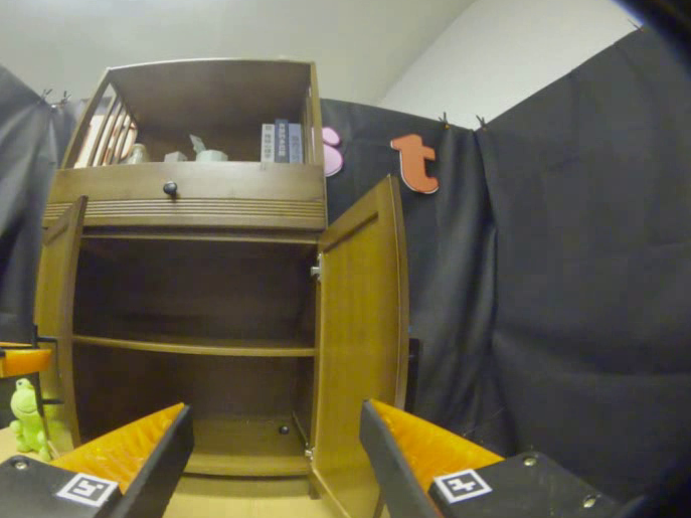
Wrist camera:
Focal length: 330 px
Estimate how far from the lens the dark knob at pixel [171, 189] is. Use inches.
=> 19.1 inches
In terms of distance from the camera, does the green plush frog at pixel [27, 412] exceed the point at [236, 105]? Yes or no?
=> no
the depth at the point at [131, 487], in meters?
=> 0.058 meters
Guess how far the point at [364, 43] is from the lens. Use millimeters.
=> 1863 millimeters
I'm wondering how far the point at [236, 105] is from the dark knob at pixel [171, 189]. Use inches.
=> 22.0 inches
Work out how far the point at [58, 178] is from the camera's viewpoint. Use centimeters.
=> 43.3 centimeters
